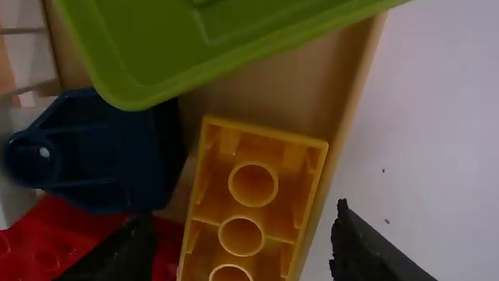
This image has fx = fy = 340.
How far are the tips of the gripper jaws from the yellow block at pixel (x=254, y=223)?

0.6 cm.

